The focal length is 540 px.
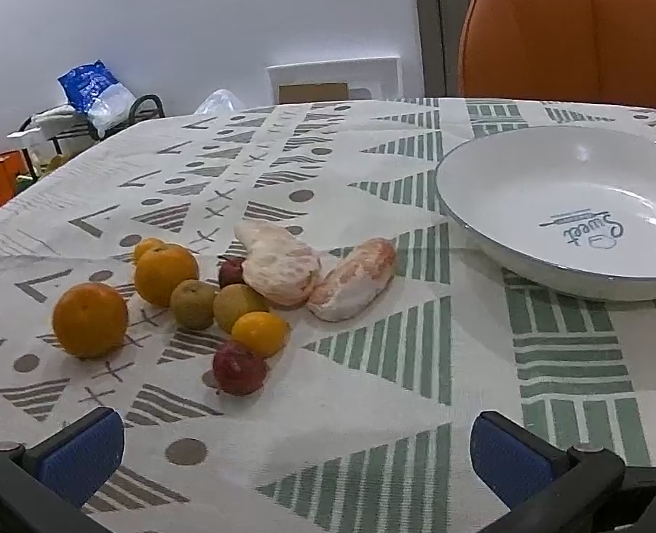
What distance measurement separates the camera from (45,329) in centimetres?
30.6

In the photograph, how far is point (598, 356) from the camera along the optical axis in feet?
0.772

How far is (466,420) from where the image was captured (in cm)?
21.6

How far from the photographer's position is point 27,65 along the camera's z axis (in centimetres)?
199.6

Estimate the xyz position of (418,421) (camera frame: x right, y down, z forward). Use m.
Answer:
(0.038, 0.064, 0.219)

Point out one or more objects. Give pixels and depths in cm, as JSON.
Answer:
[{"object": "orange chair", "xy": [600, 36], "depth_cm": 73.3}, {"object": "table", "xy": [425, 459], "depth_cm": 20.1}]

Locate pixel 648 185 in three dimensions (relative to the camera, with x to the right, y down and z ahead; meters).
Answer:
(0.228, -0.059, 0.336)

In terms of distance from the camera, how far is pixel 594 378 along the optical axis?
0.734ft

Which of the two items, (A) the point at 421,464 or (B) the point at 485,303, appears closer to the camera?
(A) the point at 421,464

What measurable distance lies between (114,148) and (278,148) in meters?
0.243

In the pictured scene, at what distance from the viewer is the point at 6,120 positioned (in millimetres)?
2168

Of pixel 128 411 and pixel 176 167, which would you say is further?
pixel 176 167

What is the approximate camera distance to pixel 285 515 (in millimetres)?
186

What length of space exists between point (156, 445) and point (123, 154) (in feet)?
1.465

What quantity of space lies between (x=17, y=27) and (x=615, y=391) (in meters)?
2.487

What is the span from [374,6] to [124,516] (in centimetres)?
173.3

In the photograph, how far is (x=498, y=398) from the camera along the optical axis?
0.734 feet

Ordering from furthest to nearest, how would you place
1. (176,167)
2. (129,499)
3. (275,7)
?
(275,7), (176,167), (129,499)
